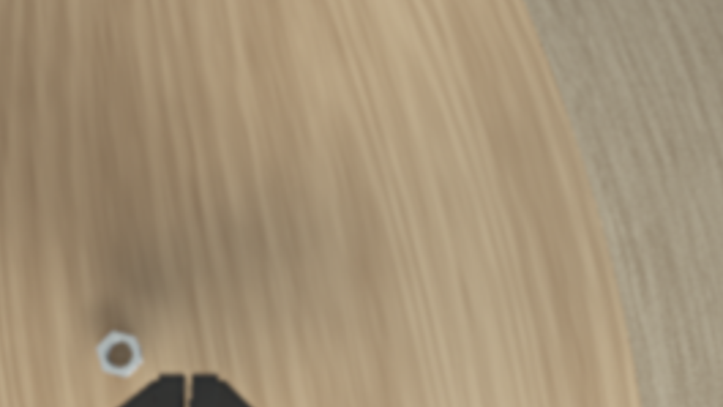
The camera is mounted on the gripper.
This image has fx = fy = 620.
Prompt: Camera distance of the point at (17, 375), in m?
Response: Around 0.129 metres.

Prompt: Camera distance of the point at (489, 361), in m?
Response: Around 0.158 metres.

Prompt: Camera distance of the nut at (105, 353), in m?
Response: Around 0.131 metres.

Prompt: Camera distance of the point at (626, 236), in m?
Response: Around 1.057 metres.

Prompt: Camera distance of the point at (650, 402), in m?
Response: Around 0.993 metres.

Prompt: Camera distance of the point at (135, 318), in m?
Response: Around 0.140 metres.

